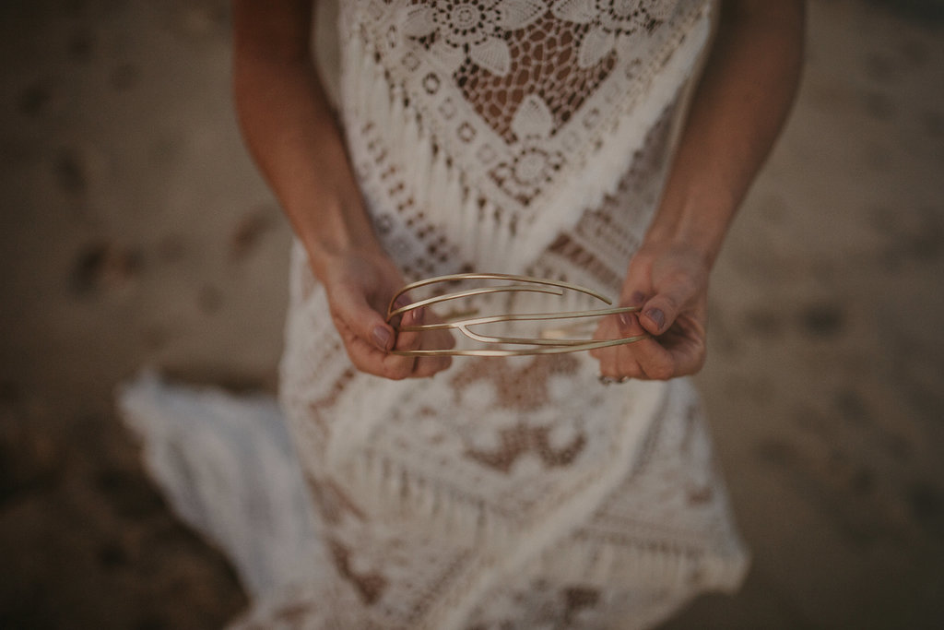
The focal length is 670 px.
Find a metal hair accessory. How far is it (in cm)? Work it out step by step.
Location: (517, 343)
Edges: (387, 311), (650, 336)
Size in the image = sqrt((650 - 387)^2 + (336 - 311)^2) = 264 px
Actual size ≈ 16.0 cm
Distance from the camera = focal length * actual size / size in the image = 670 * 16.0 / 264 = 40.6 cm
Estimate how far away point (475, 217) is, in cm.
46.4
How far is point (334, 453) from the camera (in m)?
0.517
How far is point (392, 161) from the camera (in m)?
0.470
